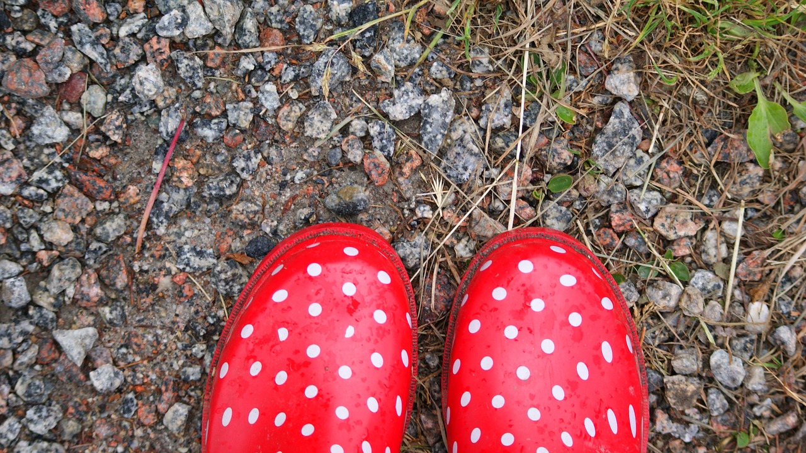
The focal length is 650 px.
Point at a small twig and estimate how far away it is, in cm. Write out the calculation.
Location: (520, 143)
Edges: (510, 228), (526, 43)
Size in the image = √((526 - 510)² + (228 - 43)²) = 186 px
Physical size ≈ 9.8 cm
Depth = focal length · physical size / size in the image = 650 · 9.8 / 186 = 34.2 cm
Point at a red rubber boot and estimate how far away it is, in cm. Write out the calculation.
Location: (543, 352)
Edges: (507, 233), (572, 450)
Size in the image = √((572 - 507)² + (450 - 233)²) = 227 px
Physical size ≈ 11.4 cm
Depth = focal length · physical size / size in the image = 650 · 11.4 / 227 = 32.6 cm
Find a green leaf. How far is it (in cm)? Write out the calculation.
Location: (765, 126)
Edges: (757, 80), (762, 167)
Size in the image = √((762 - 757)² + (167 - 80)²) = 87 px
Physical size ≈ 4.5 cm
Depth = focal length · physical size / size in the image = 650 · 4.5 / 87 = 33.6 cm
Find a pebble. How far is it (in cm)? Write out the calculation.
Location: (616, 139)
Edges: (604, 172), (629, 104)
Size in the image = √((629 - 604)² + (172 - 104)²) = 72 px
Physical size ≈ 3.7 cm
Depth = focal length · physical size / size in the image = 650 · 3.7 / 72 = 33.4 cm
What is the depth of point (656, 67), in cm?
33.6
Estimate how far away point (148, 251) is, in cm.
33.0
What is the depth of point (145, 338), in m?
0.33
